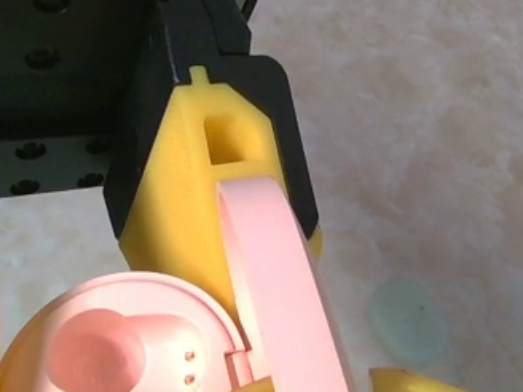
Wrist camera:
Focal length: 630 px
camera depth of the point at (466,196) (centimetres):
51
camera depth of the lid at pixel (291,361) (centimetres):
7
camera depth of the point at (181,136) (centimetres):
12
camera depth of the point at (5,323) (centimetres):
43
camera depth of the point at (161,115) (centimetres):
13
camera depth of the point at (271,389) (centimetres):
8
